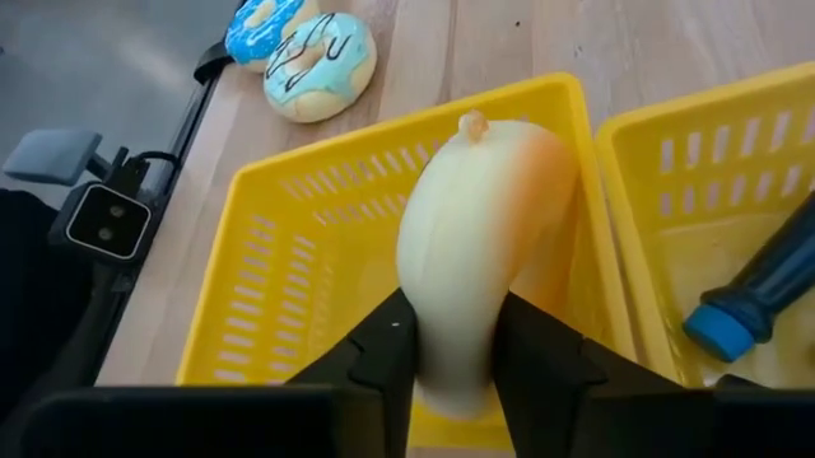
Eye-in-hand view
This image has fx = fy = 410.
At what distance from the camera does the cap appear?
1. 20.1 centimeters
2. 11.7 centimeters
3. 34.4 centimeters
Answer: 2
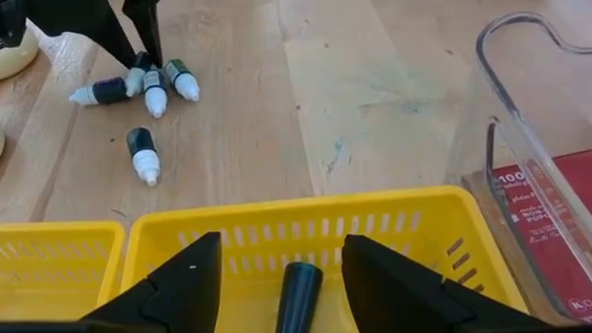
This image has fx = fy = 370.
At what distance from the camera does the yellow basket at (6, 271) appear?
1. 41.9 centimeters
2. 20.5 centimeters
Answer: 2
